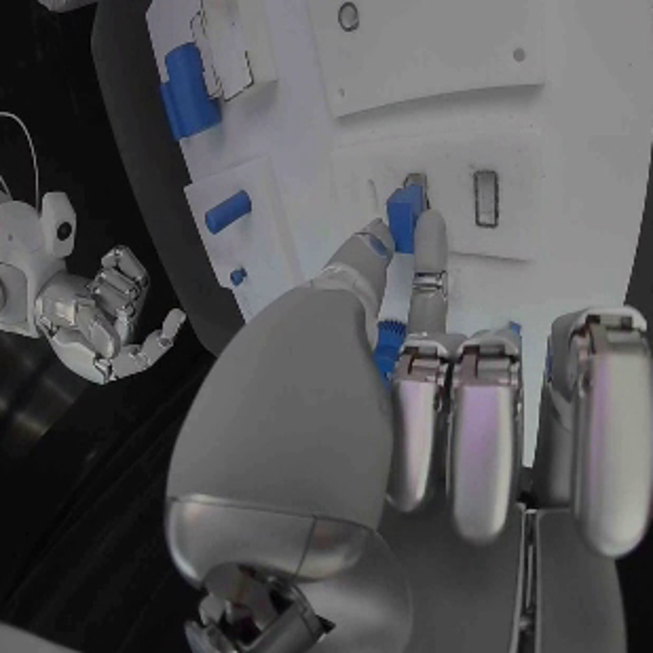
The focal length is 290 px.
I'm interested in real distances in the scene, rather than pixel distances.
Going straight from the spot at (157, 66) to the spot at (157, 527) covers 100 cm.
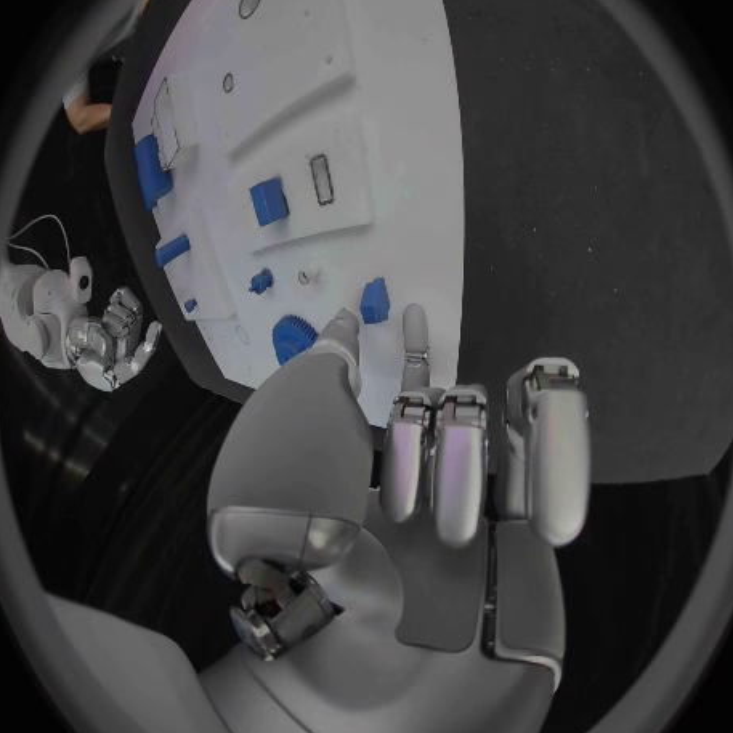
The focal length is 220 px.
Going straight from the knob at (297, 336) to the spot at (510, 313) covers 16 cm.
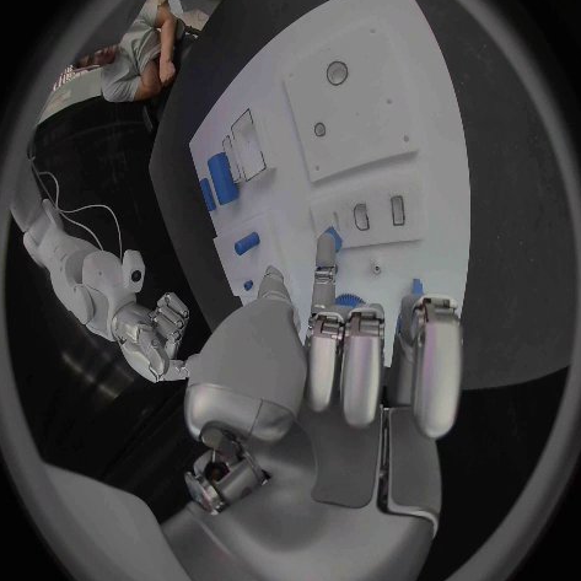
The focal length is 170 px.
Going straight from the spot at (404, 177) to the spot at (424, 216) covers 3 cm.
